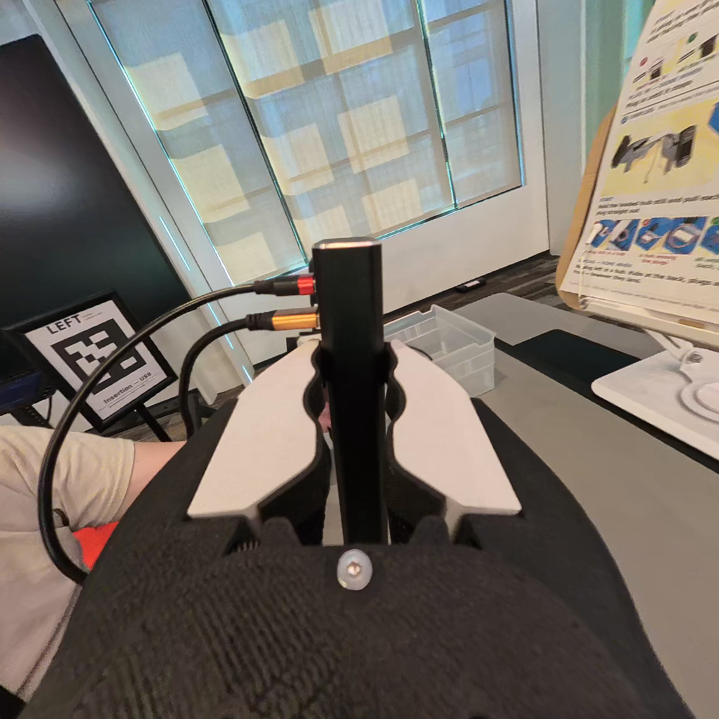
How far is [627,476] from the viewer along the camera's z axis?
312 millimetres

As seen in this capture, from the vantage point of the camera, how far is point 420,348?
0.650m

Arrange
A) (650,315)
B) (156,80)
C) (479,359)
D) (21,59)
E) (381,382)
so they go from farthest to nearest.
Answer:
(156,80) > (21,59) > (479,359) > (650,315) > (381,382)

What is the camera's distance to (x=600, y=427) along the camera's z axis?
37.1 cm

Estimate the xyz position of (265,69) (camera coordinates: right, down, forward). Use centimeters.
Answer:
(-71.6, -220.2, 229.3)

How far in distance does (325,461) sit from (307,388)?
27 mm

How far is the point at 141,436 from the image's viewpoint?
2345 millimetres

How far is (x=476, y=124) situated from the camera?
2710 mm

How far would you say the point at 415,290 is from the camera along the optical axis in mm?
3086

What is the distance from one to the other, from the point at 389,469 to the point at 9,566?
1.537 ft

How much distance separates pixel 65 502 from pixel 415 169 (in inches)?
124.57

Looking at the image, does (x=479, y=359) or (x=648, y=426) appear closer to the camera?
(x=648, y=426)

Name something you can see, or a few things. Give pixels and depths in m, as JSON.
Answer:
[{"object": "black hub", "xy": [348, 350], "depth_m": 0.114}]

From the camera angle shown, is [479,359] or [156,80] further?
[156,80]

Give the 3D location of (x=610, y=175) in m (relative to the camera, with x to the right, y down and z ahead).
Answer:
(0.283, -0.207, 0.340)

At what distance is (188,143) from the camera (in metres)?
2.360

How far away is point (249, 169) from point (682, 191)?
9.524 feet

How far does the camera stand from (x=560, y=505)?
0.064 m
